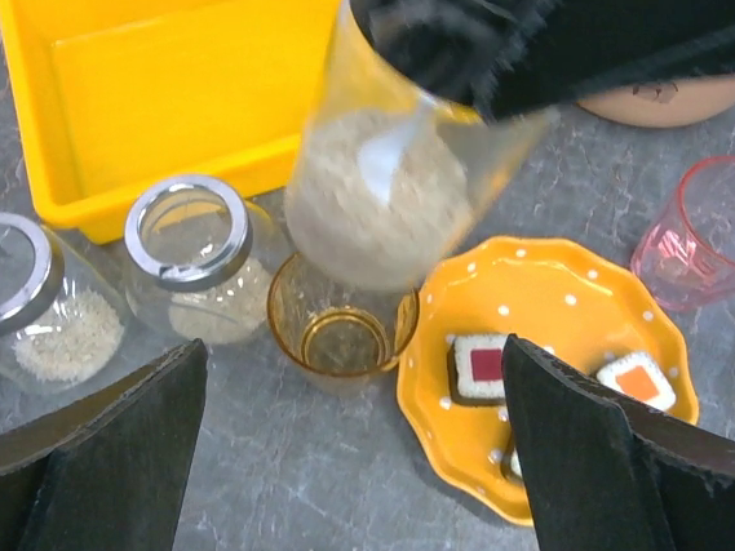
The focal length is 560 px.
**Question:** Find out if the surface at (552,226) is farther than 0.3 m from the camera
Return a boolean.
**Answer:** true

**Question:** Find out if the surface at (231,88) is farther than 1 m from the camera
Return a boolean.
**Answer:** false

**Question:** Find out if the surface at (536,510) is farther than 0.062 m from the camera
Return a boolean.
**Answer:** true

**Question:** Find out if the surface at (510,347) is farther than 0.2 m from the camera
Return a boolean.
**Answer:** false

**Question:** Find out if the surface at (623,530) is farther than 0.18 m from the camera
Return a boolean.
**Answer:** false

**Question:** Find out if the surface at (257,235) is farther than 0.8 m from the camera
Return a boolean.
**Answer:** false

